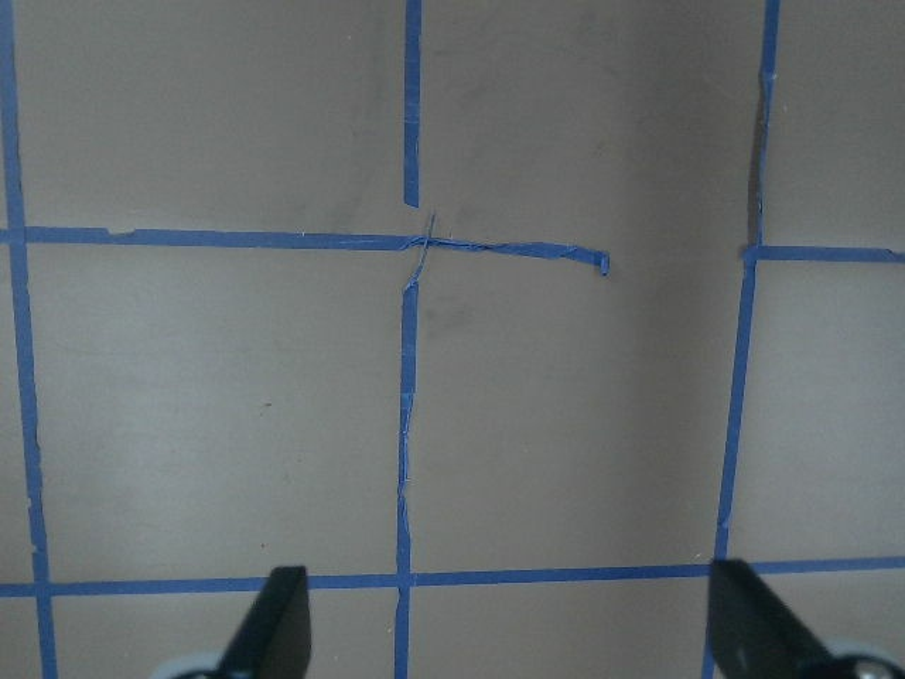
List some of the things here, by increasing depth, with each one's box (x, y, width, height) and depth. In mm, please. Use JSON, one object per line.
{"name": "blue tape", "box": [0, 0, 58, 679], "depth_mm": 391}
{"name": "blue tape", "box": [0, 229, 24, 16], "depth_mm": 404}
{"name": "blue tape", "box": [403, 0, 18, 208], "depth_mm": 413}
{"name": "blue tape", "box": [755, 0, 26, 245], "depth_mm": 440}
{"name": "blue tape", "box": [0, 583, 37, 15], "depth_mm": 444}
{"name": "blue tape", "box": [27, 226, 582, 50], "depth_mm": 447}
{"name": "blue tape", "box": [744, 246, 161, 19], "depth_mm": 458}
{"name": "blue tape", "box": [751, 556, 154, 18], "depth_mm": 514}

